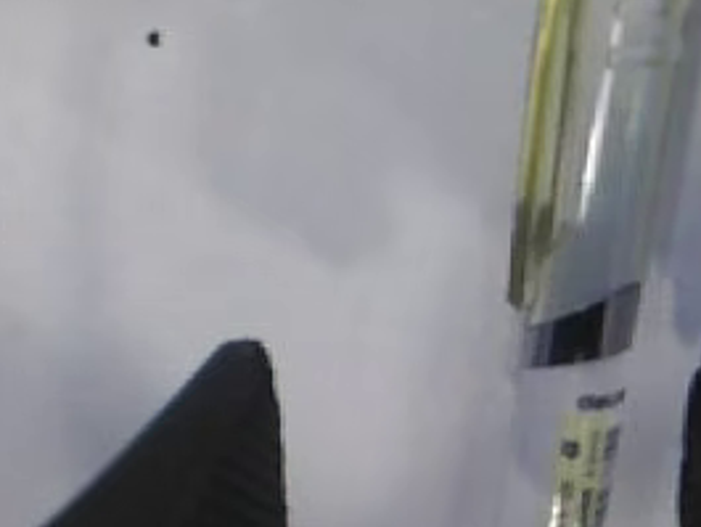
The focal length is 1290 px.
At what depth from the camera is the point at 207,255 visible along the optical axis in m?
0.161

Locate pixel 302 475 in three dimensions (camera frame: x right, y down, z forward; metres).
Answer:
(-0.005, 0.025, 0.164)

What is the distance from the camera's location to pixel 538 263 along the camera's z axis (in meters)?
0.139

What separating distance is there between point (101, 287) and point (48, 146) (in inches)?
0.73

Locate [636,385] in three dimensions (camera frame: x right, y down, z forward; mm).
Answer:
(32, 14, 146)

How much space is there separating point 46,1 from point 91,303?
0.038 metres

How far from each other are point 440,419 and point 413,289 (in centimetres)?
1.6

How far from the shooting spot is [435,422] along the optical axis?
0.510 ft

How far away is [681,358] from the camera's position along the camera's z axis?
143 millimetres

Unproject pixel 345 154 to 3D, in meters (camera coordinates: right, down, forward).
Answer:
(-0.001, -0.013, 0.151)

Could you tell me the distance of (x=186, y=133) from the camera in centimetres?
15.8

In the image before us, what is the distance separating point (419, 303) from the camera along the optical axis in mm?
152

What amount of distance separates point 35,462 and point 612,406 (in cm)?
7.8

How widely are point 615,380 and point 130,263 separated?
62 mm

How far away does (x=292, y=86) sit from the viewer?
152 millimetres

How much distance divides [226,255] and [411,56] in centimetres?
3.4

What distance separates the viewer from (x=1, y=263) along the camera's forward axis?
0.565ft

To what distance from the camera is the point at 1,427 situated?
178mm
